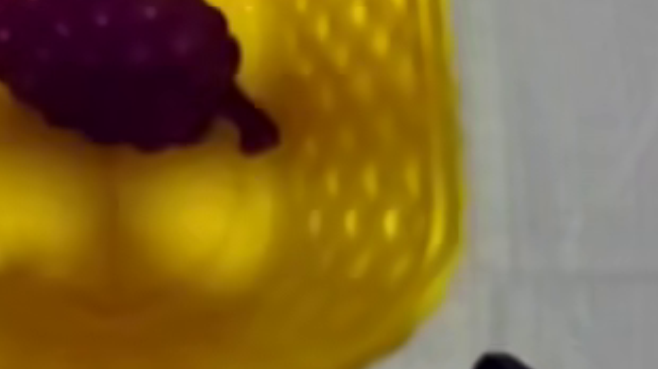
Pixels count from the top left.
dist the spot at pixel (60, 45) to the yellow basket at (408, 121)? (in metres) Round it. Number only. 0.12
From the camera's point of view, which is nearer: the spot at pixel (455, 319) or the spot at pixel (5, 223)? spot at pixel (5, 223)
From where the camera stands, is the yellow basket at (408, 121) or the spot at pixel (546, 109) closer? yellow basket at (408, 121)
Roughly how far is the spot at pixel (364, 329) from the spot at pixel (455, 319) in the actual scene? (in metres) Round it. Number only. 0.12
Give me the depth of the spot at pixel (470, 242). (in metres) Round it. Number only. 0.34
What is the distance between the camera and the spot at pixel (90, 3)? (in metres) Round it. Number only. 0.26
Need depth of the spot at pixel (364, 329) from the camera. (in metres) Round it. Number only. 0.23
